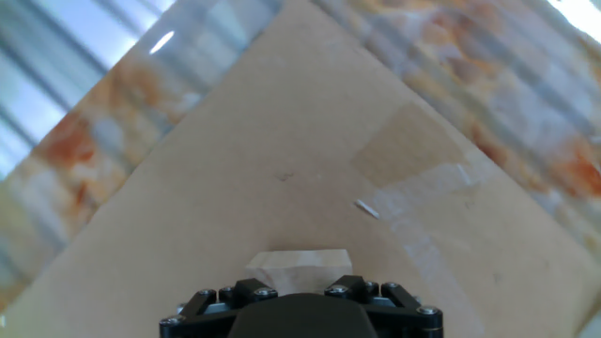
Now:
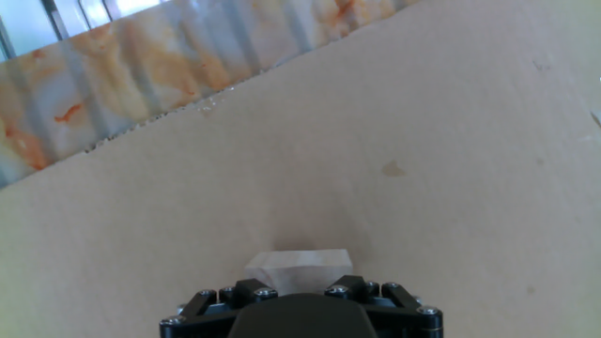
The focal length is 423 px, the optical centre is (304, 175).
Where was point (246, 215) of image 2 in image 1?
out of view
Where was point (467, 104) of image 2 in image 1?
[225, 245]
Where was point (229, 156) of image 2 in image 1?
out of view
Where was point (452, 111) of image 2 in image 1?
[213, 257]
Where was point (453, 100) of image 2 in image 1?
[210, 247]
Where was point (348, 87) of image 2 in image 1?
[108, 273]
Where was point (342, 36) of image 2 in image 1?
[88, 222]
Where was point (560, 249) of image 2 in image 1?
out of view
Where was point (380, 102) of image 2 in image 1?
[142, 276]
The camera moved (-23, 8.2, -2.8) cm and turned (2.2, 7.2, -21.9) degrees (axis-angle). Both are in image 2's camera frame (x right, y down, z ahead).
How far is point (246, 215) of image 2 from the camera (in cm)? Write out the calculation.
In image 1: out of view, so can't triangulate
Estimated depth: about 30.2 cm
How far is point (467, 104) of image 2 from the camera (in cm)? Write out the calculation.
In image 1: (225, 245)
Lens distortion: small
With the camera's turn undone = (225, 245) rotated by (-2.2, -7.2, 21.9) degrees = (144, 218)
Parallax in x = 144 - 467 = -323 px
Pixels from centre = 144 - 304 = -160 px
Depth = (focal length * move right - pixels from centre * move ahead) / parallax = (423 * (-23) - (-160) * (-2.8)) / (-323) = (-9729 - 448) / (-323) = -10177 / (-323) = 31.5 cm
